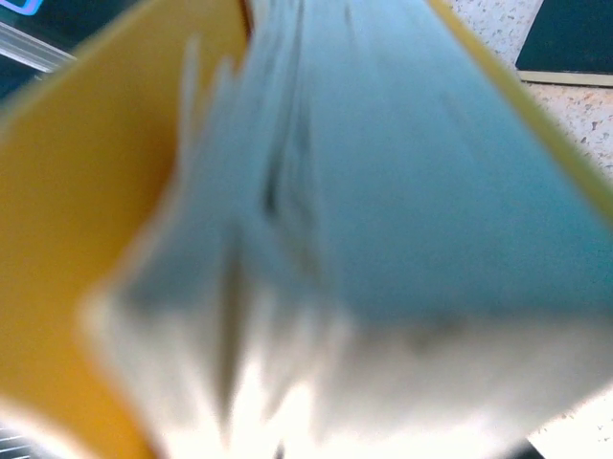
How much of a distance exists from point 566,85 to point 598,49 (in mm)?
21

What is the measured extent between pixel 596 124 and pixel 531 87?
44 millimetres

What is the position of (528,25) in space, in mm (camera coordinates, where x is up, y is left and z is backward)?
(129, -137, -230)

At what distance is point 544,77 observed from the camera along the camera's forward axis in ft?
0.708

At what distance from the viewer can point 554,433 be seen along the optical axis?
18.6 cm

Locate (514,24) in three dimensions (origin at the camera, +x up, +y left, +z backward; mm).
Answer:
(133, -131, -235)

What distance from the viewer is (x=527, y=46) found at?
0.713ft

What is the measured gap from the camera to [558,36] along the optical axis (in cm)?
20.6

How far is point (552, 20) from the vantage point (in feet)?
0.689

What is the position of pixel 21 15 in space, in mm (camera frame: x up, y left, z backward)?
(388, 510, -663)

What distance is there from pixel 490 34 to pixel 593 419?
230 millimetres

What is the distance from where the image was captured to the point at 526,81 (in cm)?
22.5

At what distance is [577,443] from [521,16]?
9.62 inches

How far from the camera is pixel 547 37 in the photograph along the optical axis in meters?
0.210

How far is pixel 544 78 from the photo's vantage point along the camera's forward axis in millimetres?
216

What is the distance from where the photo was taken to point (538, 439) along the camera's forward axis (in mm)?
190

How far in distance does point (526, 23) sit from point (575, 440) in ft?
0.779
